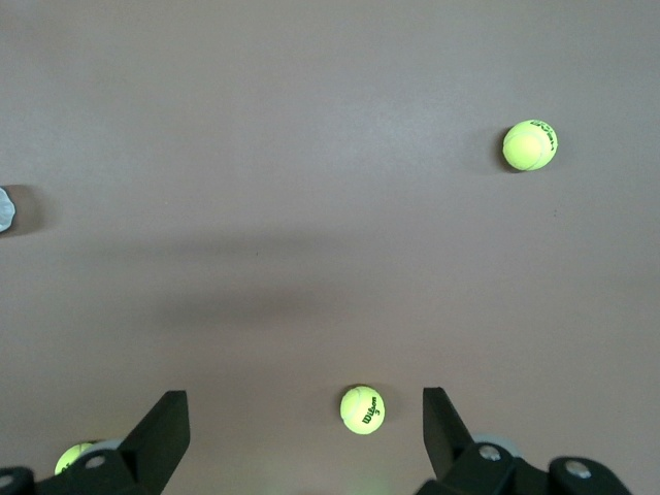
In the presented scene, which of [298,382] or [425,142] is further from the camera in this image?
[298,382]

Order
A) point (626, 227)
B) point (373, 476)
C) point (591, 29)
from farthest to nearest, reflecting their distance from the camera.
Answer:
point (373, 476) > point (626, 227) > point (591, 29)

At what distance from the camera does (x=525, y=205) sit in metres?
0.589

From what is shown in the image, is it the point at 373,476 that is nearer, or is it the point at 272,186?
the point at 272,186

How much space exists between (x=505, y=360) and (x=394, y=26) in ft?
1.732

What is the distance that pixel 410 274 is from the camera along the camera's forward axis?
0.610 m

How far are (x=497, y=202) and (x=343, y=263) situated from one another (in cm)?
24.5

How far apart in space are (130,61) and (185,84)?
3.23 inches

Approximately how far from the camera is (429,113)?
56.7 cm

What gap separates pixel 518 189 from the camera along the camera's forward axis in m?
0.584

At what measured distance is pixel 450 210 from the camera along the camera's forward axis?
59.2cm

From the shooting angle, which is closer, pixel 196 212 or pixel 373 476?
pixel 196 212

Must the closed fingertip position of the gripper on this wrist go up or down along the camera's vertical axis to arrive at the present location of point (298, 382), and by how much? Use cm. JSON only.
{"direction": "down", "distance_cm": 15.5}

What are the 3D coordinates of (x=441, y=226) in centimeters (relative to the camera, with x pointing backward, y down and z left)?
(-59.6, -3.4, -16.3)

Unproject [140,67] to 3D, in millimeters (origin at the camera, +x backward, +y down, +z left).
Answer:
(-560, -257, 271)

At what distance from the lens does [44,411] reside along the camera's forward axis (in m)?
0.657

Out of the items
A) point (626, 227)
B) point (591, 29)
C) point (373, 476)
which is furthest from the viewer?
point (373, 476)

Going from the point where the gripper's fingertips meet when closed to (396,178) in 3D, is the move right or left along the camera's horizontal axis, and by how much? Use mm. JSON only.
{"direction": "right", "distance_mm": 104}

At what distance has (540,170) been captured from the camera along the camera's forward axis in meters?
0.579

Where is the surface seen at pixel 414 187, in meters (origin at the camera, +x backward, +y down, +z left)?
(-0.586, -0.091, -0.120)

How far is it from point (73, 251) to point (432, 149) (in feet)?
1.848

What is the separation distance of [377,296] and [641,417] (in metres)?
0.481

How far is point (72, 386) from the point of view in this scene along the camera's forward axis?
0.649 meters

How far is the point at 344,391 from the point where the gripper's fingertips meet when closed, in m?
0.512

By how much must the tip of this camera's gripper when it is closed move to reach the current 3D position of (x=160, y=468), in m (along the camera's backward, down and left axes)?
(0.032, 0.013, 0.046)

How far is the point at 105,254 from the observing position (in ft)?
1.997

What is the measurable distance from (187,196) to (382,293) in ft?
1.075
